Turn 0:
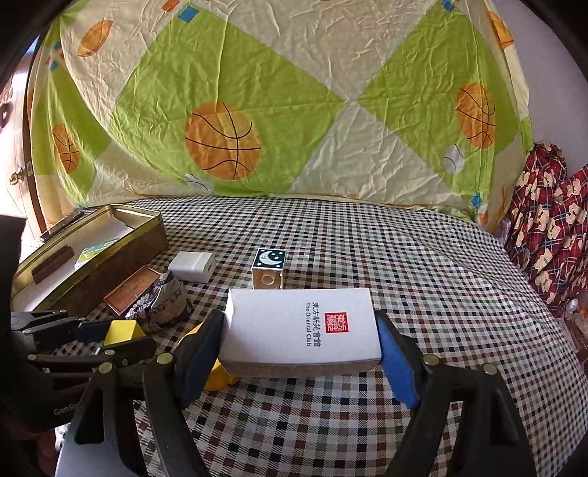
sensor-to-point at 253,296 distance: 4 in
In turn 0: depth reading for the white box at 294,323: 4 in
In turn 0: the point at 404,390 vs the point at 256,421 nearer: the point at 404,390
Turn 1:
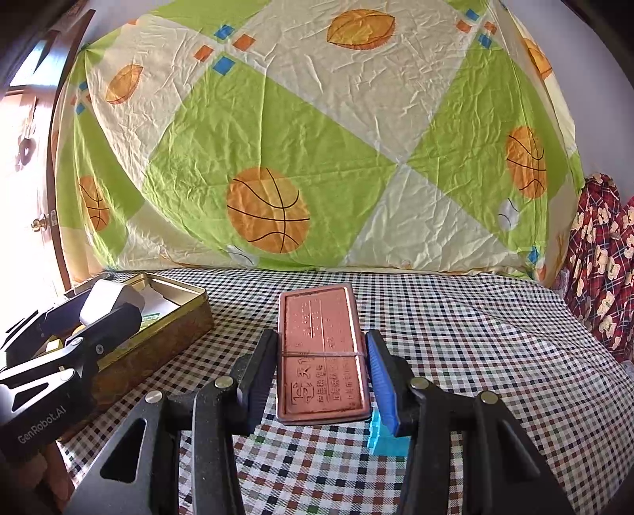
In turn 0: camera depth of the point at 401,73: 11 in
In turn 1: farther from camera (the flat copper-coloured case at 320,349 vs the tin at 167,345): the tin
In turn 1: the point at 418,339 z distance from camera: 11 in
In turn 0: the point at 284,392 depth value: 6 in
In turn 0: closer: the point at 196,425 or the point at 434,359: the point at 434,359
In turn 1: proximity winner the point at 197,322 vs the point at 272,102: the point at 197,322
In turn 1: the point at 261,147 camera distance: 15 in
